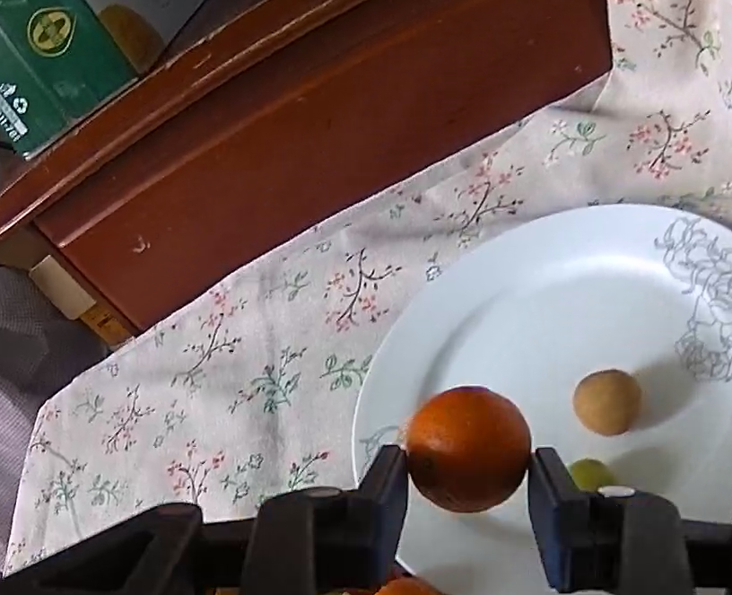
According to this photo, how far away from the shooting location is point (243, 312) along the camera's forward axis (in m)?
0.451

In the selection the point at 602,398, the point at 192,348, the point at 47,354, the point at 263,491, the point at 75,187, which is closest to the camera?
the point at 602,398

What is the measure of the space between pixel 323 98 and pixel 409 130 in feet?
0.195

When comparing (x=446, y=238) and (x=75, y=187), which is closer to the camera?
(x=446, y=238)

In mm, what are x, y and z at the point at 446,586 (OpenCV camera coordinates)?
(28, 111, 240)

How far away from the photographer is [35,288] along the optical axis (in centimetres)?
64.3

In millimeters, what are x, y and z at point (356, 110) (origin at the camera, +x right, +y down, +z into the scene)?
(-8, -115, 404)

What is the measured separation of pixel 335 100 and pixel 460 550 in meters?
0.271

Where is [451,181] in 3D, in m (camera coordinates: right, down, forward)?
(0.055, -0.076, 0.429)

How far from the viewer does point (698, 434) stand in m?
0.232

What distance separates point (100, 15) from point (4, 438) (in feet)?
1.629

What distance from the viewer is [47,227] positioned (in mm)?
447

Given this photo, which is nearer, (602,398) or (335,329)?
(602,398)

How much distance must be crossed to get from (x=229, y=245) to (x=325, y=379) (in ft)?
0.471

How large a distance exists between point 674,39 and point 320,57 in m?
0.202

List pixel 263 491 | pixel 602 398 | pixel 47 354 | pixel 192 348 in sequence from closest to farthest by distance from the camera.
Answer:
1. pixel 602 398
2. pixel 263 491
3. pixel 192 348
4. pixel 47 354

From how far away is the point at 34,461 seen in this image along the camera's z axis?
19.35 inches

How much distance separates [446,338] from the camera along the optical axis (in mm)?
334

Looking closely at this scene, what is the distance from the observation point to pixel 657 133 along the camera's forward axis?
1.158 ft

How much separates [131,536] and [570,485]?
7.2 centimetres

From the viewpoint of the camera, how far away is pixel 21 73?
359mm

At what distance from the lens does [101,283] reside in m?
0.484
